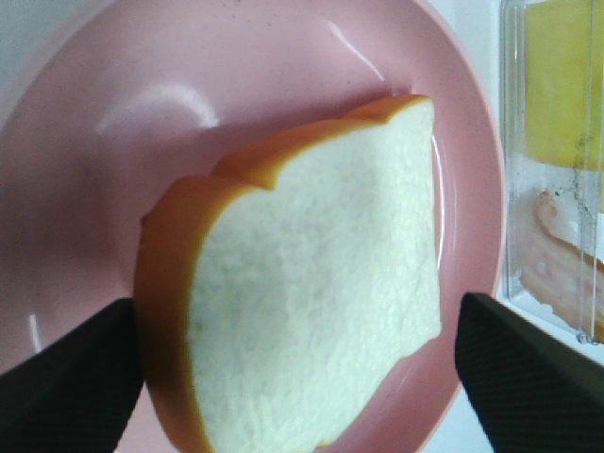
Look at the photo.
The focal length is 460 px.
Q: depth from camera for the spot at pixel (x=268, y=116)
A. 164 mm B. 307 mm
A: A. 164 mm
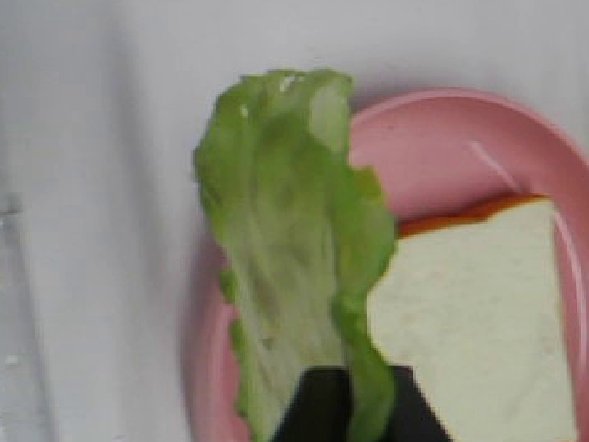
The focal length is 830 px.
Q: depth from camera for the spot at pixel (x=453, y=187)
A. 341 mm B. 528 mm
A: A. 341 mm
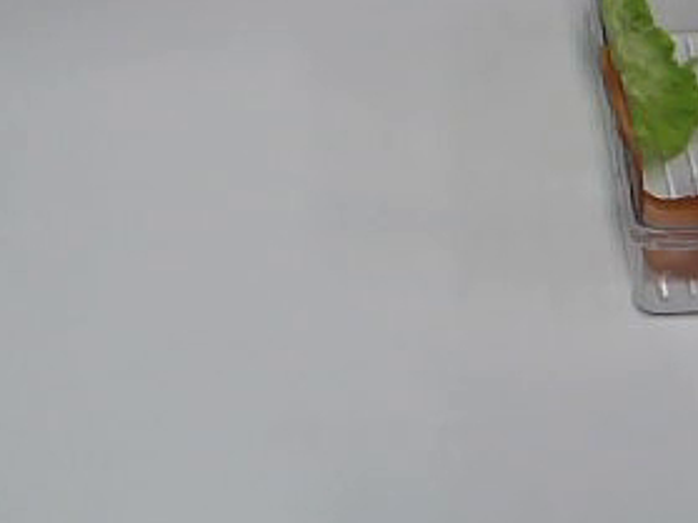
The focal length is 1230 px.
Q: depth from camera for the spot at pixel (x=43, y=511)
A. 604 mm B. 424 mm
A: B. 424 mm
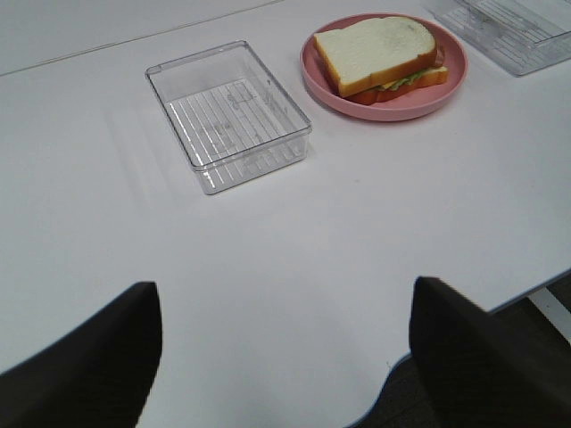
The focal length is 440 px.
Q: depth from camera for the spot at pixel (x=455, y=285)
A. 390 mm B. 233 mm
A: A. 390 mm
